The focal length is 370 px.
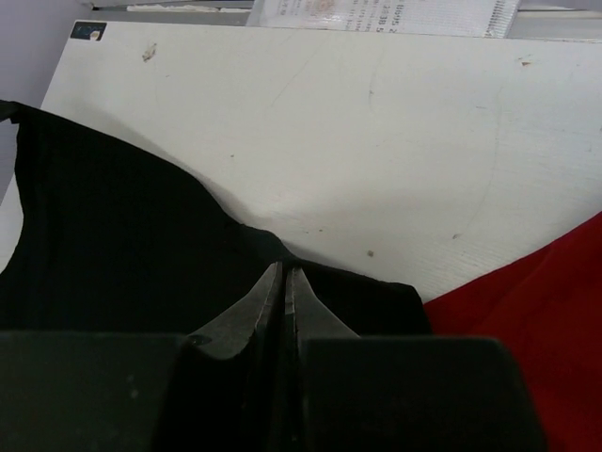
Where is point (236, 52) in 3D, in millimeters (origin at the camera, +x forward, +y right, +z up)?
(471, -83, 230)

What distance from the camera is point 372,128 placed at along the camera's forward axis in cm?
36.0

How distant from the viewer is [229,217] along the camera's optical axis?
1.377ft

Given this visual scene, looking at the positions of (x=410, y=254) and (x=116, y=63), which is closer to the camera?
(x=410, y=254)

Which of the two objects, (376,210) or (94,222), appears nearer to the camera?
(376,210)

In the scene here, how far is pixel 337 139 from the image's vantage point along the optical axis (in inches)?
14.80

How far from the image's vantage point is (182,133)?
19.22 inches

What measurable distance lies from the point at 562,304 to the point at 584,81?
7.00 inches

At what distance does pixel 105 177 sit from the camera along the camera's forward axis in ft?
1.719

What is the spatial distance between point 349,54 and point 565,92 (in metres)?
0.204

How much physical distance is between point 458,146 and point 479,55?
0.285ft

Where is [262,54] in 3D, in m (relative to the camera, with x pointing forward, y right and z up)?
(0.449, -0.047, 0.217)

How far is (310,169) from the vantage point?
384mm

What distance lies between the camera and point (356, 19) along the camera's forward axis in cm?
40.9

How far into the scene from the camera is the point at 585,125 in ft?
0.908

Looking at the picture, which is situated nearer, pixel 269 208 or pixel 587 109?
pixel 587 109

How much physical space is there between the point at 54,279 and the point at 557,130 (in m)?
0.648
